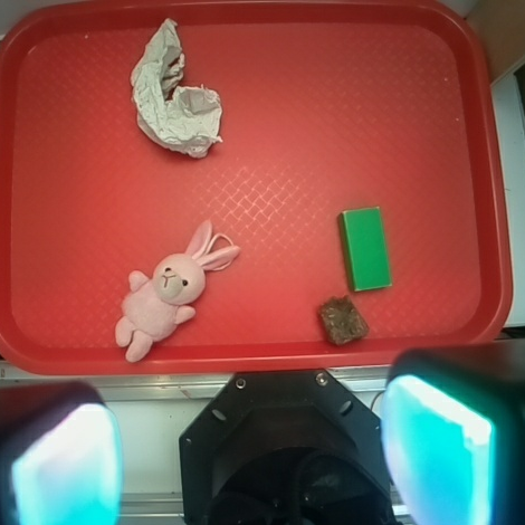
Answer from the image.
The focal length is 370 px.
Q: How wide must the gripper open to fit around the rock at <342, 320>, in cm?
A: about 2.8 centimeters
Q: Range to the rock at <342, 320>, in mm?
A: about 265 millimeters
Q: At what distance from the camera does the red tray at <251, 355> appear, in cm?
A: about 27.4 centimeters
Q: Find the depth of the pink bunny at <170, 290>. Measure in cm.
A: about 25.6 centimeters
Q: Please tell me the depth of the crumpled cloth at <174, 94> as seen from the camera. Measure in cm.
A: about 26.7 centimeters
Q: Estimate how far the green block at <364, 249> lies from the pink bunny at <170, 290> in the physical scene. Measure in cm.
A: about 14.6 centimeters
